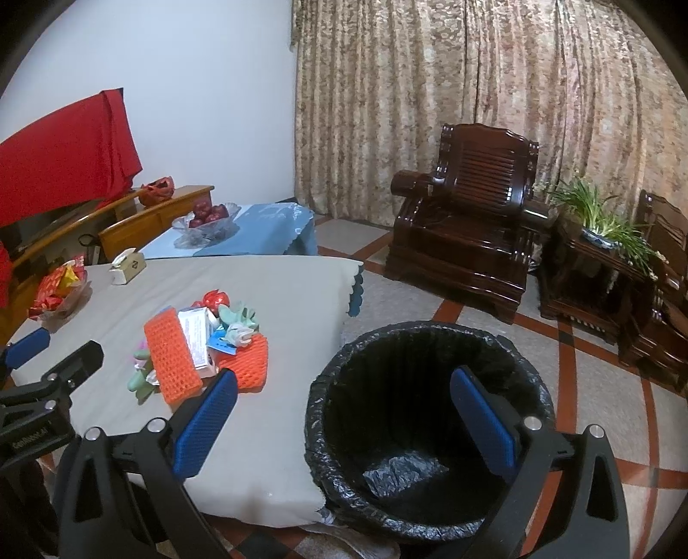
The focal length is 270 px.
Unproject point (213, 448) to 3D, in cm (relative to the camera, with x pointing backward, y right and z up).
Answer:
(-26.8, -16.8, -19.9)

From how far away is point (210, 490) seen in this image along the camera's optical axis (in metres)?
0.22

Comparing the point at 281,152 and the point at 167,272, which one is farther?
the point at 281,152

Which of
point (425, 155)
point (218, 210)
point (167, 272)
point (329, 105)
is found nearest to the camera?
point (167, 272)

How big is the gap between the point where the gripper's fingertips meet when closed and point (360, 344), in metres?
0.26

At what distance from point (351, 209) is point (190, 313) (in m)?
2.26

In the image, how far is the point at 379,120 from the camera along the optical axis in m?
1.89

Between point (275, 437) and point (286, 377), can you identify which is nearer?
point (275, 437)

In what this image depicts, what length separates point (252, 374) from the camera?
34.0 centimetres

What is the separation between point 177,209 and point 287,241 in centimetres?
89.4

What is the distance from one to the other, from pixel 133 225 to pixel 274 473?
1.51 m

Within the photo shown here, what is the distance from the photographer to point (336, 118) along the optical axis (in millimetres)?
2038

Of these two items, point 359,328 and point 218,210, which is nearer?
point 218,210

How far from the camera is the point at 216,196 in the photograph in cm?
190.6

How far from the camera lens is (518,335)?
1.11 metres

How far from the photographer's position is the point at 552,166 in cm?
124.0

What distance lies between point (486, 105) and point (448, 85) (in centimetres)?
32.3

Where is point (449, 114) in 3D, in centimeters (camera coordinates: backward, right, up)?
(-151.1, 77.6, 132.3)

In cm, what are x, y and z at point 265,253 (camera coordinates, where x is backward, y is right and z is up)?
(-81.1, -25.0, 12.9)

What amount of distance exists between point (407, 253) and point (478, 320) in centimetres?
52.0

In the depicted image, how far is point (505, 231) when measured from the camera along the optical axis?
1.38 metres

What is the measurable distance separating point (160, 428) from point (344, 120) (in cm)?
254.0

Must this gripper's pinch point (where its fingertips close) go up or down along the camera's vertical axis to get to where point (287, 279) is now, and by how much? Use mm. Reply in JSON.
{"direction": "up", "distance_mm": 70}

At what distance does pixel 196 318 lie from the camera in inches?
14.76

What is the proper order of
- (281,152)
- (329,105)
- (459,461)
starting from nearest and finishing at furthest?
(459,461)
(329,105)
(281,152)

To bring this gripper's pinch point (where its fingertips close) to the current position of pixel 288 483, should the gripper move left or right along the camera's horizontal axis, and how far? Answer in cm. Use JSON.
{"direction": "left", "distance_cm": 6.5}

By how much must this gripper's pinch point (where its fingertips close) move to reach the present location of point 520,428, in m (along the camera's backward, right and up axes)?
(0.066, 0.056, -0.007)
